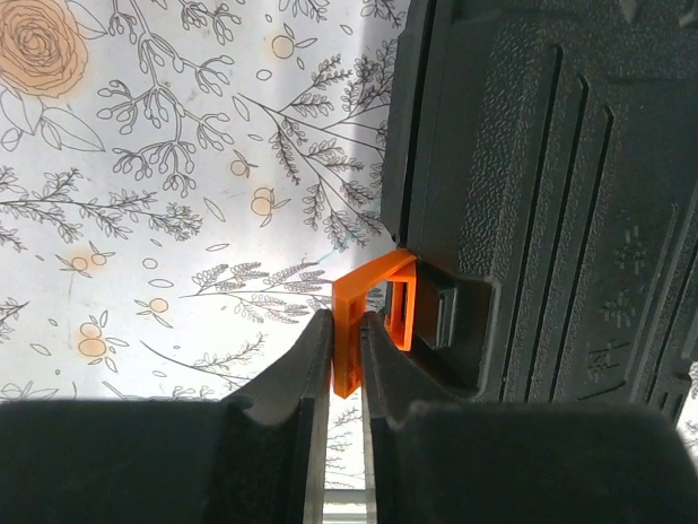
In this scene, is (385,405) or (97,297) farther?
(97,297)

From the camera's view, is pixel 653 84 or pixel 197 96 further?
pixel 197 96

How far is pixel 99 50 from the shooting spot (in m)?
0.17

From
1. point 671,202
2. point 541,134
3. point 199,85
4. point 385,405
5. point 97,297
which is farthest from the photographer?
point 97,297

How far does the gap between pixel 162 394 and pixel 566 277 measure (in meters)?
0.21

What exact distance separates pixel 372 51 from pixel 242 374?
0.18 metres

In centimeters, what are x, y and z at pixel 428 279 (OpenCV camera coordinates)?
(3.0, 0.7, 16.4)

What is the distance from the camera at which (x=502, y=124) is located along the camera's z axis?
0.448 ft

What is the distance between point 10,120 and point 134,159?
4.8cm

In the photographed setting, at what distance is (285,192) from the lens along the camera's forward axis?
207 millimetres

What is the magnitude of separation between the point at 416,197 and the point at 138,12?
0.13 meters

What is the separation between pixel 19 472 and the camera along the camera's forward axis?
0.03 meters

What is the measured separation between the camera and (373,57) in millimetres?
189

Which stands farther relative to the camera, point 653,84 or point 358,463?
point 358,463

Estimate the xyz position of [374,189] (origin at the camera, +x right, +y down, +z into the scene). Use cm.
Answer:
(1.2, -3.5, 21.2)

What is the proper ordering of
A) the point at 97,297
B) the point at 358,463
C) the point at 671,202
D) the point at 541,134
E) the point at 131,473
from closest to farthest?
the point at 131,473, the point at 541,134, the point at 671,202, the point at 97,297, the point at 358,463

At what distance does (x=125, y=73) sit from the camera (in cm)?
17.9

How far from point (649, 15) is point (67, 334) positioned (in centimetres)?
27.5

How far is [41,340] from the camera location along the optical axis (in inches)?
8.63

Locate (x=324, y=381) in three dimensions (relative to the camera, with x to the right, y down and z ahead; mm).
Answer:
(-5, 26, 94)

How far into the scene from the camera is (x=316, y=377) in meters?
0.09

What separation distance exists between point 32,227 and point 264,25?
0.14 meters

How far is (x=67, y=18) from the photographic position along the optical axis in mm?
170
